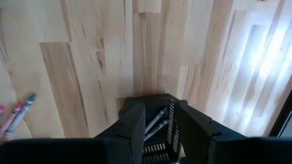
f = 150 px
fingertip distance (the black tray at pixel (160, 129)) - 231 millimetres.
